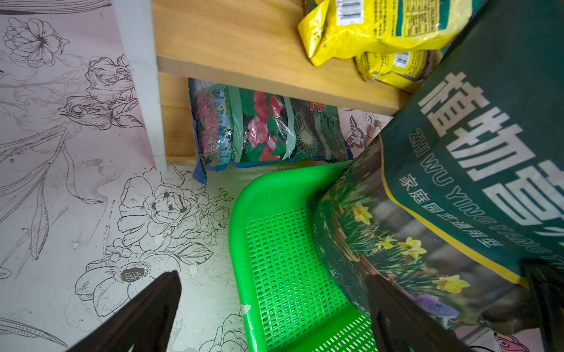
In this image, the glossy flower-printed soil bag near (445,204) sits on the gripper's right.
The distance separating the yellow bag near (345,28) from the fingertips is 15.0 cm.
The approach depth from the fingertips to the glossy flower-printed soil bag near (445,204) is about 5.7 cm.
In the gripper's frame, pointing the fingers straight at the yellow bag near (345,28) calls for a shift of 4.7 cm to the right and 10.8 cm up.
